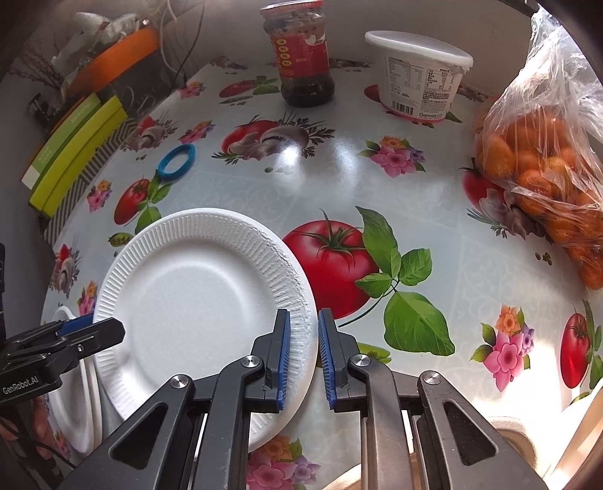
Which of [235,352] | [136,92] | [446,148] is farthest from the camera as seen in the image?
[136,92]

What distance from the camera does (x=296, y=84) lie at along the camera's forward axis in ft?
0.685

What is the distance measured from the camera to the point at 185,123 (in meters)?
0.281

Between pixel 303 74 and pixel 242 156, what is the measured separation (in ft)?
0.383

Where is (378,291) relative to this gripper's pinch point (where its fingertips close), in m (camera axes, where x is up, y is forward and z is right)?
(0.015, 0.005, 0.046)

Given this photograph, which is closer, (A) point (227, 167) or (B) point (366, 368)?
(B) point (366, 368)

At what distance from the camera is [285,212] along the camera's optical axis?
170 millimetres

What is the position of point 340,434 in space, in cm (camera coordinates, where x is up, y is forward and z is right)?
(-10.1, 10.1, 2.2)

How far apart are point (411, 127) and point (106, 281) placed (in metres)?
0.321

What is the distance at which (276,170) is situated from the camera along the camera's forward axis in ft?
0.627

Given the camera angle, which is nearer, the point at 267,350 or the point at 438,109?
the point at 267,350

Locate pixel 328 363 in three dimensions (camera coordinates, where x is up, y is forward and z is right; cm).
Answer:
(-4.0, 8.0, 1.0)

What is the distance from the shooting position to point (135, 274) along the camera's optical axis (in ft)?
0.501

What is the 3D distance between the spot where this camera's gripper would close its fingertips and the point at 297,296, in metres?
0.014

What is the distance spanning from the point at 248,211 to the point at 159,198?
0.118 metres

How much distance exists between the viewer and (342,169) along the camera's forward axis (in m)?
0.180

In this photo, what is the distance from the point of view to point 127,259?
0.495 ft

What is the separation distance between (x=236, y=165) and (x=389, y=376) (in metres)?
0.208

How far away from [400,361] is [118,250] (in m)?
0.274

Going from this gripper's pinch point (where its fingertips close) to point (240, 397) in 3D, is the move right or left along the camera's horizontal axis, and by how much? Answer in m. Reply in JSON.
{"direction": "left", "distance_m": 0.020}

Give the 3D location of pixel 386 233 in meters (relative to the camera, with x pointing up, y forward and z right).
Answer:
(0.016, 0.149, 0.058)

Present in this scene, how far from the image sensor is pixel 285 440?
0.342 ft

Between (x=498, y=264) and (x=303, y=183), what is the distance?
0.165 metres

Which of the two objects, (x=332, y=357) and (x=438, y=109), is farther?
(x=438, y=109)

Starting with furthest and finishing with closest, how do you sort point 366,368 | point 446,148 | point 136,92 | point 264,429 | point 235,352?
point 136,92 > point 446,148 > point 235,352 > point 264,429 > point 366,368

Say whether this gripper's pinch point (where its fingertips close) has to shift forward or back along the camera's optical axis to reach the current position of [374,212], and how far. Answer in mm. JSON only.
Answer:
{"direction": "forward", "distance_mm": 28}

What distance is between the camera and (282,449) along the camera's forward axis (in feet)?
0.334
